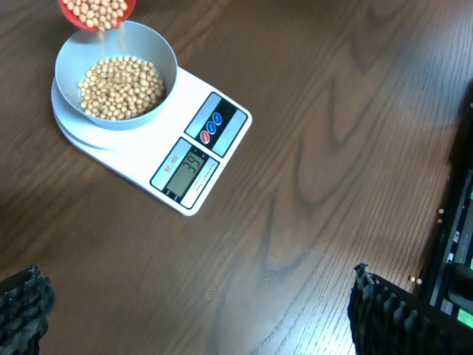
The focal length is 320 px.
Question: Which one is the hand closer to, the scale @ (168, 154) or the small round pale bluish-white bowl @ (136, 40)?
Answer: The scale is the closer one.

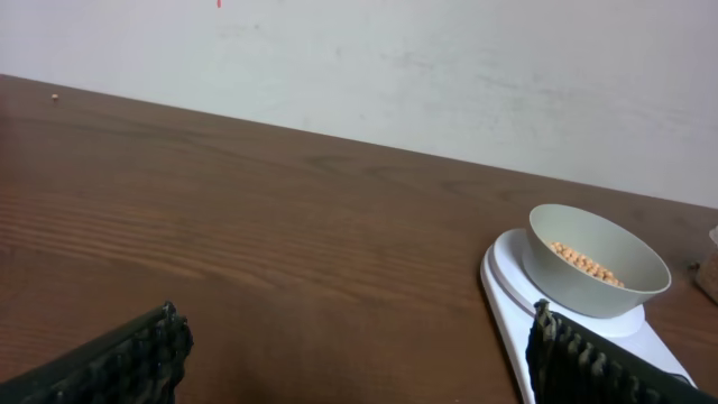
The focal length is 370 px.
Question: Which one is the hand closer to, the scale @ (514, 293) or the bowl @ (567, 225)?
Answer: The scale is the closer one.

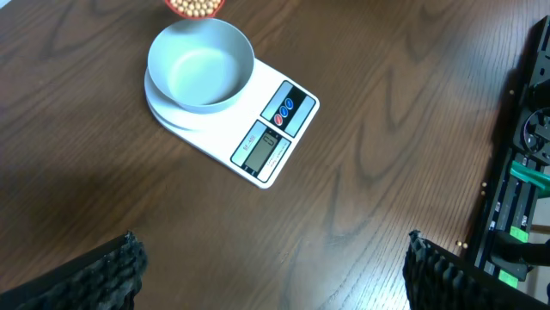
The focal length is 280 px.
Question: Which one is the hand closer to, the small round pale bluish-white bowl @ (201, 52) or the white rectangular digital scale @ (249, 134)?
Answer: The white rectangular digital scale is the closer one.

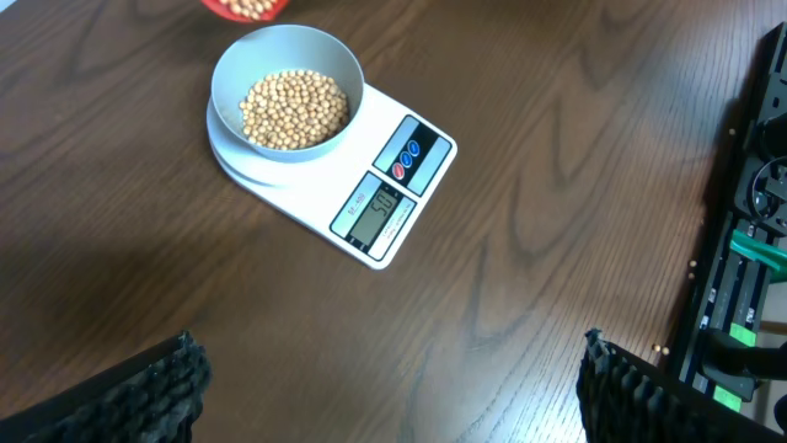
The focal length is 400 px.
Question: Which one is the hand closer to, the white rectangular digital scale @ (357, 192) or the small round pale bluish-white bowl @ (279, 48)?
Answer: The white rectangular digital scale is the closer one.

